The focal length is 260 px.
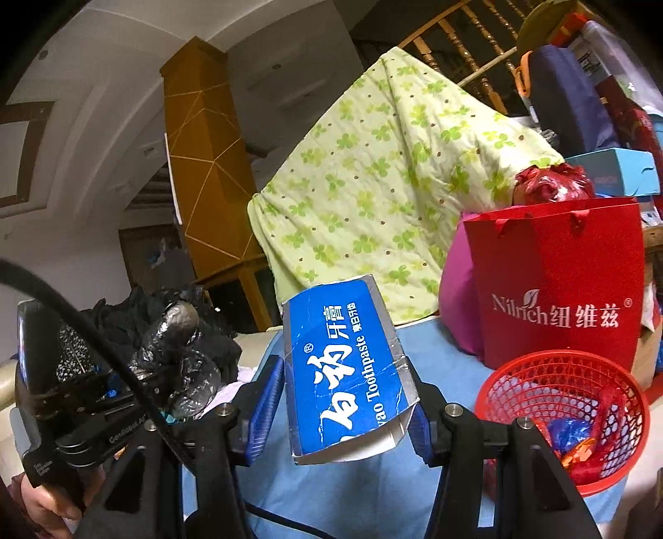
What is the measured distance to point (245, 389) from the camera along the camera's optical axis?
0.09 m

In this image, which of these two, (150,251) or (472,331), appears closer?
(472,331)

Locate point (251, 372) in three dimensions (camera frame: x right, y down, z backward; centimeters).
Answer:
(-33.8, 32.6, -93.5)

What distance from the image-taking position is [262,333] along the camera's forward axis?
122.3cm

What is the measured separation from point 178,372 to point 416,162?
102.9cm

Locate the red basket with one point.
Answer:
(622, 393)

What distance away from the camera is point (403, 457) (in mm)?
346

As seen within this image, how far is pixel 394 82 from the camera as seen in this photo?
92.9 centimetres

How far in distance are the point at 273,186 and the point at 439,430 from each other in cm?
149.0

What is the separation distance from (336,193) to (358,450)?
127.3 cm

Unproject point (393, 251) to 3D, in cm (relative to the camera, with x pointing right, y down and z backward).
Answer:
(27.3, -18.8, -117.2)

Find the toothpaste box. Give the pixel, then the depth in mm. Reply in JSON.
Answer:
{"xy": [346, 371], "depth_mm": 97}

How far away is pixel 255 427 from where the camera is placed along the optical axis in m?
0.07

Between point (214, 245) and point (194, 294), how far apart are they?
0.30m

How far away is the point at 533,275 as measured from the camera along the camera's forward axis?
0.960 feet

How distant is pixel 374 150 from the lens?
3.671ft

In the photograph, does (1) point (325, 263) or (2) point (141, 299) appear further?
(1) point (325, 263)

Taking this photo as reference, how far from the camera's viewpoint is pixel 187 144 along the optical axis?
1162 mm
